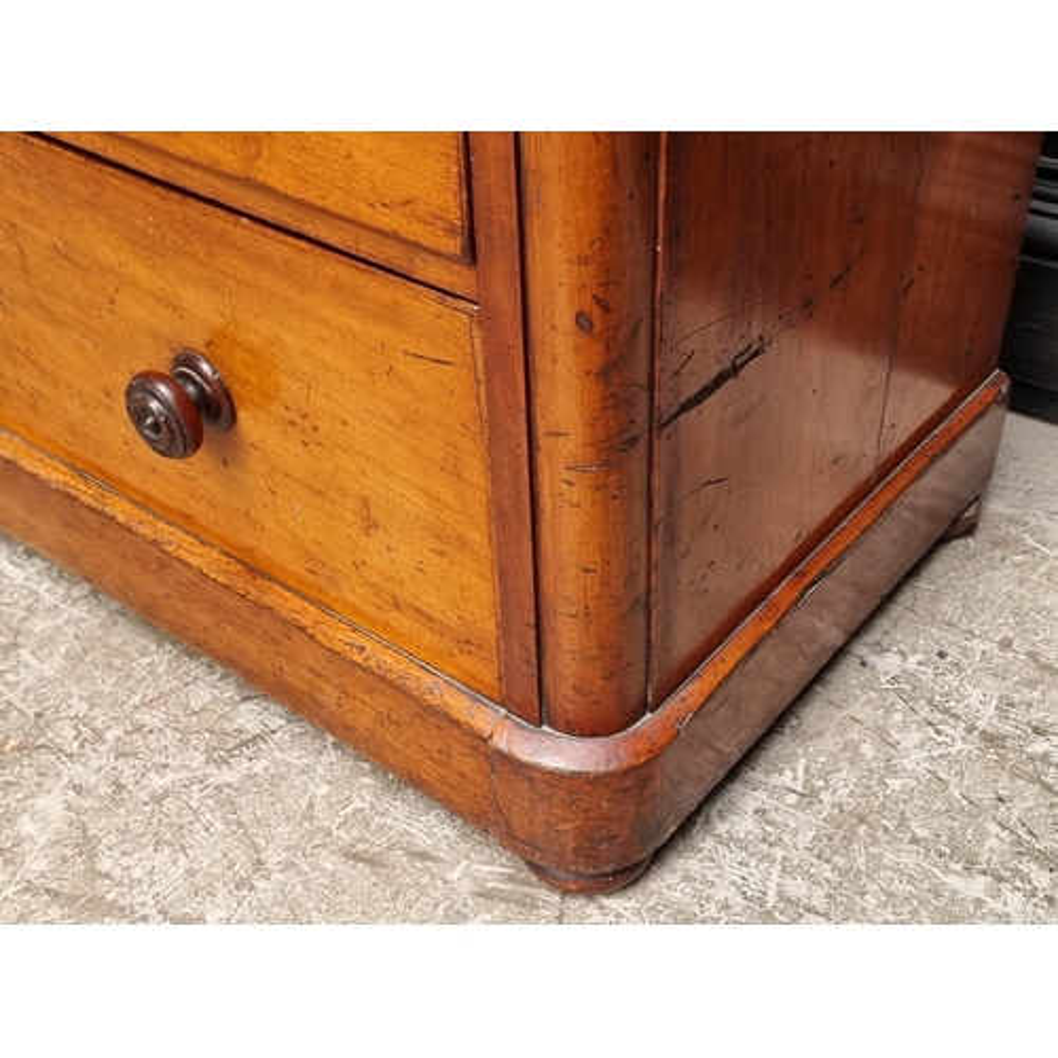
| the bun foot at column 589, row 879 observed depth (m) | 1.59 |
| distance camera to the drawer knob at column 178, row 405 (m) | 1.55 |
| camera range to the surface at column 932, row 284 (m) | 1.65 |
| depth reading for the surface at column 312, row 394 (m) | 1.49 |
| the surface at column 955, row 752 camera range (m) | 1.72 |
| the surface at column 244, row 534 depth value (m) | 1.66 |
